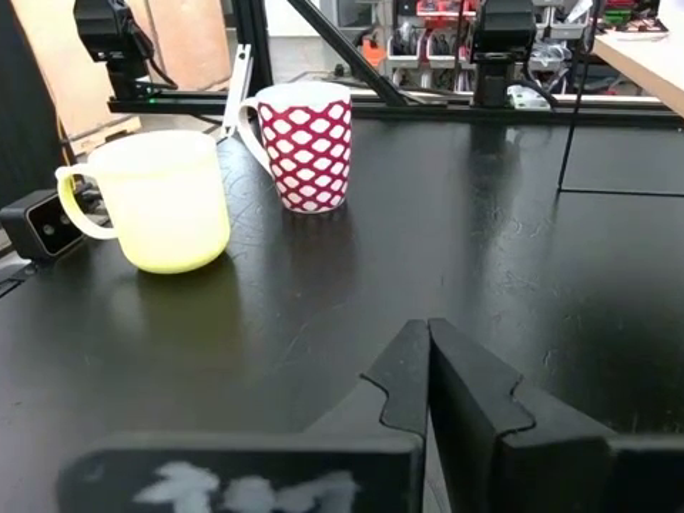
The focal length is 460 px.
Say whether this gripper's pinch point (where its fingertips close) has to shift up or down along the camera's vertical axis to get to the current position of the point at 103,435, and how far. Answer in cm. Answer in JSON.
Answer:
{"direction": "down", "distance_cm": 7.6}

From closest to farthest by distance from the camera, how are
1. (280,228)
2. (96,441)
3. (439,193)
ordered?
1. (96,441)
2. (280,228)
3. (439,193)

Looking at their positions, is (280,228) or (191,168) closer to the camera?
(191,168)

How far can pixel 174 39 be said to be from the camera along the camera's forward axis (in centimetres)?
337.8

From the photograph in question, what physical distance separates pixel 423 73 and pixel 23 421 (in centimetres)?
231.6

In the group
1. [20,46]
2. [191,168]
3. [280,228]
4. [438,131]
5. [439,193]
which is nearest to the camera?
[191,168]

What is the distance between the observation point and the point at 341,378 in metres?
0.274

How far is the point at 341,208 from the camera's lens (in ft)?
1.513

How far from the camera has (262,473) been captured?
3.4 centimetres

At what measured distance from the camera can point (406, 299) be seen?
0.332m

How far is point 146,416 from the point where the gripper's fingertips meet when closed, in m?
0.211

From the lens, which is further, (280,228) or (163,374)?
(280,228)

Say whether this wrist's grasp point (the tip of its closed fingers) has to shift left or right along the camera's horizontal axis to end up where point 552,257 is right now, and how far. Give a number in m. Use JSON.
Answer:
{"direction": "right", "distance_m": 0.153}

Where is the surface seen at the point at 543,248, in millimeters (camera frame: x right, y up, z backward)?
(171, 7, -375)

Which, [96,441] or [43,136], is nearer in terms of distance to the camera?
[96,441]

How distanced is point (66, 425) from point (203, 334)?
0.293ft

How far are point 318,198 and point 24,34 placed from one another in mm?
2478

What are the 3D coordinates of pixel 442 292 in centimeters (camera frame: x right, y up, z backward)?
(7.5, -2.7, -33.5)

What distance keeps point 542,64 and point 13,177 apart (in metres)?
2.521

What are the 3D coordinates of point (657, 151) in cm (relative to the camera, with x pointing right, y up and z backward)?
(39.9, 13.3, -54.7)

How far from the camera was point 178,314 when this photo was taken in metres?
0.337

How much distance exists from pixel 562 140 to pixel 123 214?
1.753 ft

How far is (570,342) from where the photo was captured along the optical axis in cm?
28.1

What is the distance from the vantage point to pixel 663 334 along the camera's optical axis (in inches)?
11.02

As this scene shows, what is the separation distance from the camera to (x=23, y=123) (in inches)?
88.67

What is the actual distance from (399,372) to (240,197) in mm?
448

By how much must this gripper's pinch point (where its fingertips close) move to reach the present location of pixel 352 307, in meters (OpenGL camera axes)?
(-0.011, -0.017, -0.221)
